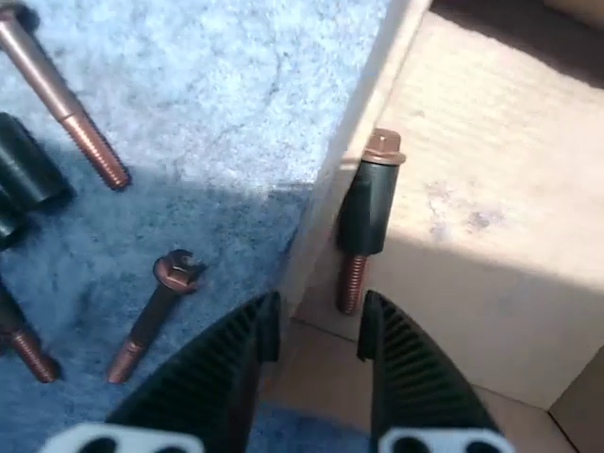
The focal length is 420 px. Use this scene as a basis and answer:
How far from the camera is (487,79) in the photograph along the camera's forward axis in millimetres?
153

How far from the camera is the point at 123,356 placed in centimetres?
18.7

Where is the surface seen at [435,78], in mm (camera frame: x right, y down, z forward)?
(44, -53, 153)

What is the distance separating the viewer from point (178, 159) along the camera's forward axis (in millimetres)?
165

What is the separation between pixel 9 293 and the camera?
0.18 meters

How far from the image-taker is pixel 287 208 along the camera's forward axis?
0.561 ft

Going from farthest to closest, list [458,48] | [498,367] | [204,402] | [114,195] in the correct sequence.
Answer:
[498,367]
[114,195]
[458,48]
[204,402]

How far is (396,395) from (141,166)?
0.13 meters

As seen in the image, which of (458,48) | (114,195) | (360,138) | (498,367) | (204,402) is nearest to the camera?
(204,402)

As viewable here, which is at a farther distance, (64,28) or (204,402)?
(64,28)

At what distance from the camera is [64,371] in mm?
198

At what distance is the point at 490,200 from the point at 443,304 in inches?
1.90

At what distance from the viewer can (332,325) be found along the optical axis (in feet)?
0.61

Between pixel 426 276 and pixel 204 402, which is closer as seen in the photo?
pixel 204 402

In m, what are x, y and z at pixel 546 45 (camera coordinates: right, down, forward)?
(0.082, -0.063, 0.149)

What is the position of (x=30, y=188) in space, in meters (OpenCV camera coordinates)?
(-0.102, -0.014, 0.154)

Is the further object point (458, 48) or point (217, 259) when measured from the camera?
point (217, 259)

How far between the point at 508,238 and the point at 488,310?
34mm

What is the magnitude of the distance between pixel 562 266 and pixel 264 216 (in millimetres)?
124

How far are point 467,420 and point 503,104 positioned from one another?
0.12 m

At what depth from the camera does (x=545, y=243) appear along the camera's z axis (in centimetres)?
17.3

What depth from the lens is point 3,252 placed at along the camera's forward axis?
7.01 inches

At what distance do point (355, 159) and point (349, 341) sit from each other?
0.10 m
